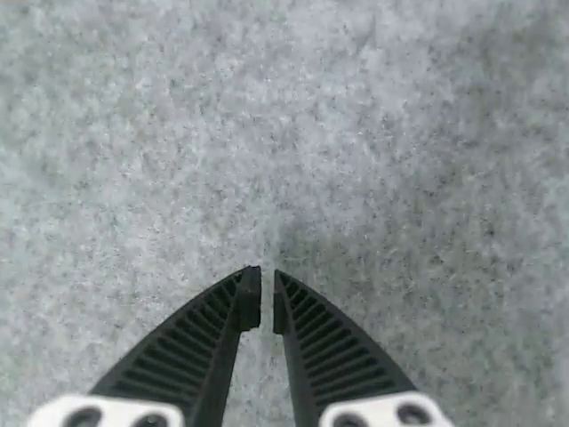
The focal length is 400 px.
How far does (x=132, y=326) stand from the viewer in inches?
5.58

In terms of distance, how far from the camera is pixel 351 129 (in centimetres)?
14.4

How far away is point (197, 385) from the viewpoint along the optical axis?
8.4cm

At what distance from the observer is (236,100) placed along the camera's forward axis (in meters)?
0.15

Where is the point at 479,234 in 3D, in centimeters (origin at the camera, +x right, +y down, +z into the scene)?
(6.3, 0.7, 13.6)

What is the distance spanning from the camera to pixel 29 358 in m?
0.14

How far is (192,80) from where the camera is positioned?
0.15 m

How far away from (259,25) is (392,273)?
0.339 ft

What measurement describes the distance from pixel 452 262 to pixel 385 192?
1.28 inches

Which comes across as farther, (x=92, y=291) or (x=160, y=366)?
(x=92, y=291)

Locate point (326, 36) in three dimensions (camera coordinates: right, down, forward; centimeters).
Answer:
(1.2, -6.5, 14.8)

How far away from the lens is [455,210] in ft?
0.45

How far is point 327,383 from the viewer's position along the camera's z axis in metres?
0.09

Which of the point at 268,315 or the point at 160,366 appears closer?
the point at 160,366

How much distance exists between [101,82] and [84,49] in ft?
0.05

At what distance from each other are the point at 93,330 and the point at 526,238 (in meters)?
0.15

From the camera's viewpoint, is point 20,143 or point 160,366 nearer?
point 160,366

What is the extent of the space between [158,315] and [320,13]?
4.90 inches

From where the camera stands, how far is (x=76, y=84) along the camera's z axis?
0.503 feet

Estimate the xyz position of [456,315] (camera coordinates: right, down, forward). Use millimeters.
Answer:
(54, 34, 134)

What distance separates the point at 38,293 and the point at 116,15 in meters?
0.11
